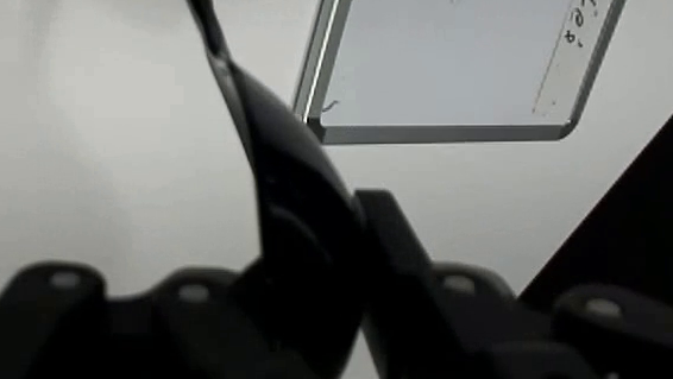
- Tell me the distance from the viewpoint to the spot at pixel (x=522, y=290).
a. 19.0 in
b. 33.6 in
- b
- The spot at pixel (x=546, y=235) or the spot at pixel (x=495, y=26), farther from camera?
a. the spot at pixel (x=495, y=26)
b. the spot at pixel (x=546, y=235)
- b
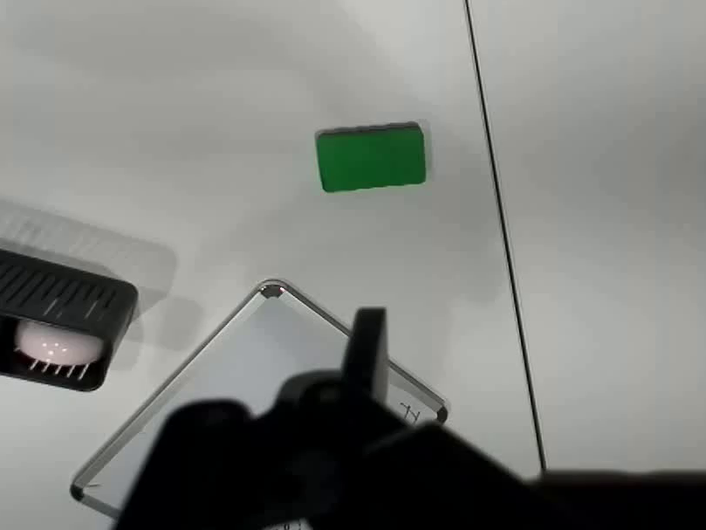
- Tell me the distance from the viewpoint to the spot at pixel (x=655, y=51).
a. 24.0 in
b. 46.7 in
- a
